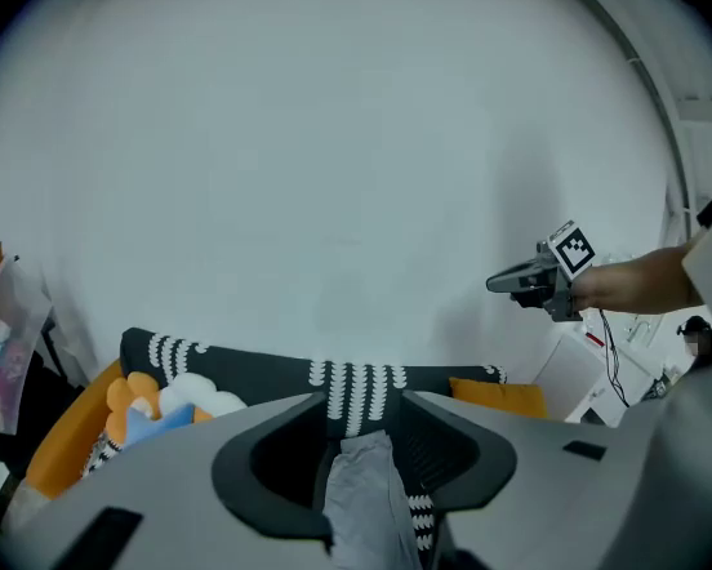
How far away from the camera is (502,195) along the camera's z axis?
18.16 inches

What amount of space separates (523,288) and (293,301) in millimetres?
528

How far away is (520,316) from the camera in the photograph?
60.6 centimetres

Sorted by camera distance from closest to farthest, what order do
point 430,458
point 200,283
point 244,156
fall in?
point 430,458, point 244,156, point 200,283

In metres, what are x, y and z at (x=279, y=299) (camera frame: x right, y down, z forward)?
(-0.216, 0.041, 0.530)

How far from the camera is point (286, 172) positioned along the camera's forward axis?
42.5 cm

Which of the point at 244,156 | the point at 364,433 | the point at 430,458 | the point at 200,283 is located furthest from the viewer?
the point at 364,433

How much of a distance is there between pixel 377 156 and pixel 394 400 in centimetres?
71.0

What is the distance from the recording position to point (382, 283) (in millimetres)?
530

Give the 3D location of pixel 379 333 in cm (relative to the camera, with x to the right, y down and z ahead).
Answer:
(7.3, 14.9, 58.4)

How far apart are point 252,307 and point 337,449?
0.558m

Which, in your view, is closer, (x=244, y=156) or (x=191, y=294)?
(x=244, y=156)

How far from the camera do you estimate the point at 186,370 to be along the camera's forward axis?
508 millimetres

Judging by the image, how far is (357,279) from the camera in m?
0.522

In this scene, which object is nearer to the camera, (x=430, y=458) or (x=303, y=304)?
(x=430, y=458)

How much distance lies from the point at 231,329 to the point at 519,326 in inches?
41.03

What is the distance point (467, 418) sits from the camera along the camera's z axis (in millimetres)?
65

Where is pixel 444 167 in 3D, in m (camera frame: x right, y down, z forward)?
(0.224, -0.307, 0.436)

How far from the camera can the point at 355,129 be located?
15.76 inches

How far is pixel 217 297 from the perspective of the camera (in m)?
0.515

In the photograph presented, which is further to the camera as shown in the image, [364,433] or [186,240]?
[364,433]

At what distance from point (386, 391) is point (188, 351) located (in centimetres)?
68.3

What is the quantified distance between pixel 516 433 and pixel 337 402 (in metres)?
0.624
